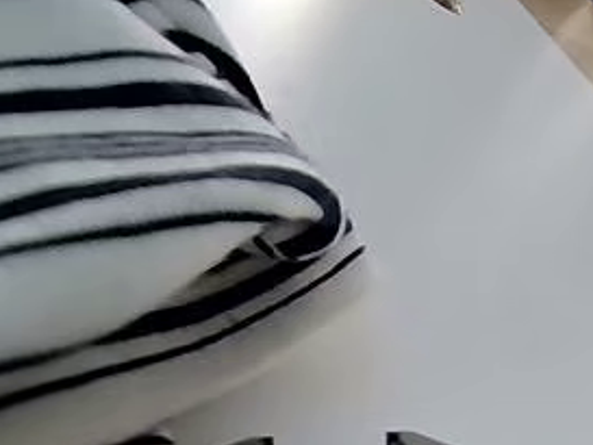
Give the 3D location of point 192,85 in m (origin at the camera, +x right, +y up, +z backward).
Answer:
(-0.017, 0.021, -0.117)

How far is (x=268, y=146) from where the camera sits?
11.3cm

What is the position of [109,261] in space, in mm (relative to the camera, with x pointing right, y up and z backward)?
(-23, -5, -86)

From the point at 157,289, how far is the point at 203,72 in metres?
0.048

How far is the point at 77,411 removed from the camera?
78mm

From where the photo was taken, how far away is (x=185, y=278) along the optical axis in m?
0.093

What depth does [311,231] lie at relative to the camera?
0.111 meters

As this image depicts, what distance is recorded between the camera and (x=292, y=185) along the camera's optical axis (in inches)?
4.30

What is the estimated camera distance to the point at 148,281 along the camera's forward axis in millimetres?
88

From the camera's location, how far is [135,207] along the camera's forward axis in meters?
0.093

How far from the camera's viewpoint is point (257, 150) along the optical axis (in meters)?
0.112

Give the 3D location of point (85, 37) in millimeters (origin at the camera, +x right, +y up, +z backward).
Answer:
(-31, 27, -112)

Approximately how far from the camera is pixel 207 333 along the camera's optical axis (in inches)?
3.83
